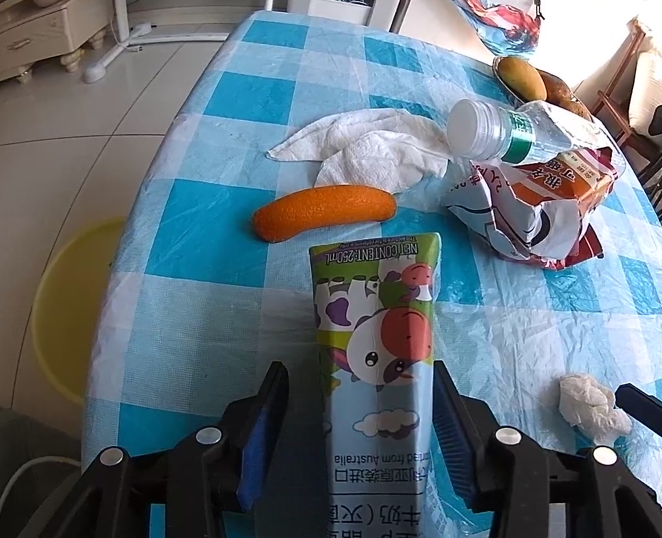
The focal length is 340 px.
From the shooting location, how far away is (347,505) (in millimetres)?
78

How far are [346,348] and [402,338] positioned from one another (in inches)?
0.62

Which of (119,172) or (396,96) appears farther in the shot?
(119,172)

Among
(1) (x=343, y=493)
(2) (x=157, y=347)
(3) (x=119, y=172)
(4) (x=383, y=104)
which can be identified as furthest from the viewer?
(3) (x=119, y=172)

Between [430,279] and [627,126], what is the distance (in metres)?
1.41

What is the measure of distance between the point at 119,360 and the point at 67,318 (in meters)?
0.32

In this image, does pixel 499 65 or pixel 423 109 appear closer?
pixel 423 109

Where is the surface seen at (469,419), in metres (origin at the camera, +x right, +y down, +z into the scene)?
(0.037, 0.040, 0.080)

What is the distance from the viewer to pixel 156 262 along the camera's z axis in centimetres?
14.1

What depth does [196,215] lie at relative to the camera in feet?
0.51

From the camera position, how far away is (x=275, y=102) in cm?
21.0

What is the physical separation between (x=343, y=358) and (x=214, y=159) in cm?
13.7

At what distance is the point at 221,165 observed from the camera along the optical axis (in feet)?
0.57

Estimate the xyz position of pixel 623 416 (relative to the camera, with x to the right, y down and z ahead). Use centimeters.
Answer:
(15.7, 7.9, 12.1)

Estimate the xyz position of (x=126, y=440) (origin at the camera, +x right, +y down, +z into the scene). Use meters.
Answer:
(-0.080, 0.064, 0.103)

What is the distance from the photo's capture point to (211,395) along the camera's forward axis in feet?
0.39

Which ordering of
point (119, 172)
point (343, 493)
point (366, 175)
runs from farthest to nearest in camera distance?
point (119, 172)
point (366, 175)
point (343, 493)

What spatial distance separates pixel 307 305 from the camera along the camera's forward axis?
14.6 centimetres

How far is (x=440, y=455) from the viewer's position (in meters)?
0.12

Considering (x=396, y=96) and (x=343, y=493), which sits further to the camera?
(x=396, y=96)

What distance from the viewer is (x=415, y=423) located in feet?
0.27

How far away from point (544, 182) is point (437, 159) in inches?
2.73

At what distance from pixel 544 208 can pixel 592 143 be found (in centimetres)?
10.3
